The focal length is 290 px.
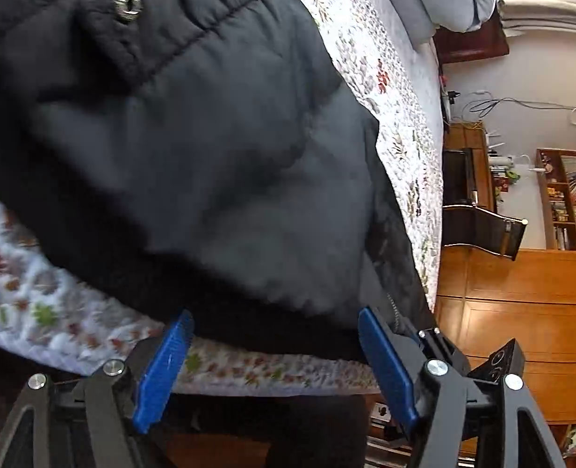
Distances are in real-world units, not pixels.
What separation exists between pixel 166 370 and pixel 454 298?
79.86 inches

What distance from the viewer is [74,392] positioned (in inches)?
2.19

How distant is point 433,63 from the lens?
1.23 meters

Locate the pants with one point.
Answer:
(191, 143)

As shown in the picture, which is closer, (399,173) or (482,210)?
(399,173)

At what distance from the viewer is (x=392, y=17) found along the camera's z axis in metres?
0.66

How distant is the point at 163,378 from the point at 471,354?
2022 mm

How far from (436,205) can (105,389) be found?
980mm

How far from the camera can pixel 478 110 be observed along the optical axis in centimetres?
194.4

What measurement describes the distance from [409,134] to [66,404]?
72.8 cm

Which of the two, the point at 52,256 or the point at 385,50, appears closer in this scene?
the point at 52,256

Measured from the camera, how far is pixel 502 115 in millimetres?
1875

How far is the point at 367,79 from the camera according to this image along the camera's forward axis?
440mm

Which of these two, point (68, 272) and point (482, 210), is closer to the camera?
point (68, 272)

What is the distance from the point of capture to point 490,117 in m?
1.95

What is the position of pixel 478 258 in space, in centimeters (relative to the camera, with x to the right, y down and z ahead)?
(133.2, 16.2, 168.5)

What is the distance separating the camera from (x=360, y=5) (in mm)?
451

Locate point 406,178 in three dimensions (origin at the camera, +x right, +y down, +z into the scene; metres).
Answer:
(0.252, -0.118, 0.565)
